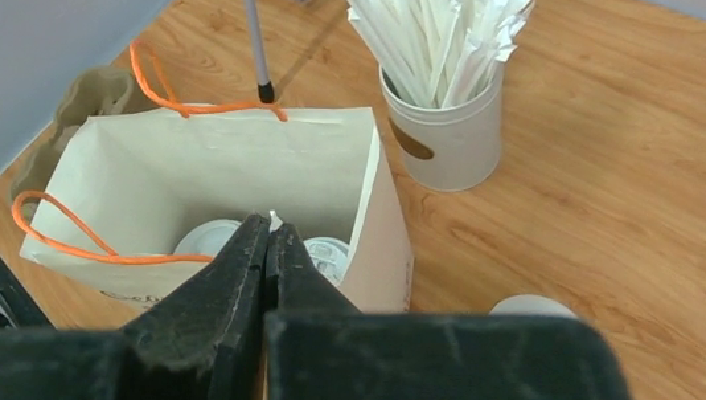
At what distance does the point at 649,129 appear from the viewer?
0.59 metres

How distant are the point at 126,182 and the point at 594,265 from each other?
42.2 centimetres

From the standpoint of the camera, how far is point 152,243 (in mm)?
485

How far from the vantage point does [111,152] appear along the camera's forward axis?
41.4 centimetres

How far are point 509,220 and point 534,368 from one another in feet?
1.86

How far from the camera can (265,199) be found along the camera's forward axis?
0.49m

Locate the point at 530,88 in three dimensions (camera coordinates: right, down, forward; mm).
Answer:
(194, -124, 642)

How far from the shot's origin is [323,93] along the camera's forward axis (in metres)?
0.70

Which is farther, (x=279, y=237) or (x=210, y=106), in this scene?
(x=210, y=106)

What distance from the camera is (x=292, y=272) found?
10.4 centimetres

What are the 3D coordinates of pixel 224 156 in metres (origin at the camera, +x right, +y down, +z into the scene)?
(-0.100, -0.033, 0.429)

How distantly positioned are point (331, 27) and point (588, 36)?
0.31 m

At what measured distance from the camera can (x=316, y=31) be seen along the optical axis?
0.74 meters

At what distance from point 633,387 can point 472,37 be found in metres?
0.32

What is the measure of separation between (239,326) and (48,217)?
35.2 centimetres

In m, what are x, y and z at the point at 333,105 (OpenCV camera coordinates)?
(-0.025, -0.116, 0.687)

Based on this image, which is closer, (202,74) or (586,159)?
(586,159)

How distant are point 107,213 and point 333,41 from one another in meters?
0.41

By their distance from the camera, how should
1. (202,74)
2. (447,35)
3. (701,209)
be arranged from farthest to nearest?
(202,74) > (701,209) > (447,35)

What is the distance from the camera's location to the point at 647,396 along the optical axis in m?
0.50

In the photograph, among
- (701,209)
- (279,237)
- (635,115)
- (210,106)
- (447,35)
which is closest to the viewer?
(279,237)

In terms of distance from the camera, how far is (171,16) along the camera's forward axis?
32.17 inches

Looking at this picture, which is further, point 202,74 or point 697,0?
point 202,74
